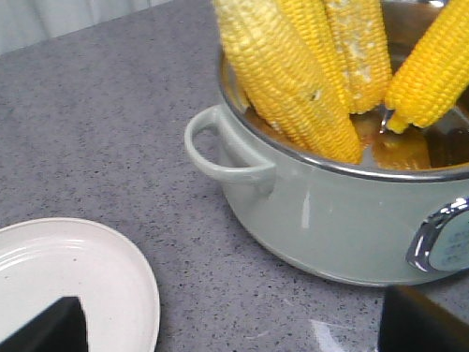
Please report the distance between the lens and the plate near (x=15, y=271). I need it in centimeters.
=> 38.0
Please report the distance between the lens and the corn near (x=466, y=33). I need it in centimeters.
=> 32.5
Is the plate near (x=15, y=271) on the gripper's right or left side?
=> left
Lateral offset, tool tip to the corn near (x=466, y=33), in centimeters?
=> 16.7 to the right
Does the hand have to go higher or lower in its camera image to point at the corn near (x=466, y=33)?
=> up
